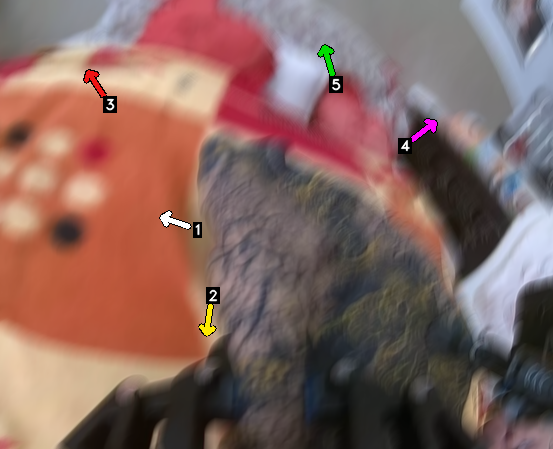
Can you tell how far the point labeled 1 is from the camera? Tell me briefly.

That's 205 millimetres.

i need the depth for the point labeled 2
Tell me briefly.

I'd say 172 millimetres.

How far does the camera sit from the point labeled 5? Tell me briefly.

Around 783 millimetres.

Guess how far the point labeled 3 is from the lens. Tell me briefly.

It's about 244 millimetres away.

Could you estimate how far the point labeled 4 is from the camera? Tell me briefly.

About 1133 millimetres from the camera.

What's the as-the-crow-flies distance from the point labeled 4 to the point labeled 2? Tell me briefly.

Straight line: 1477 millimetres.

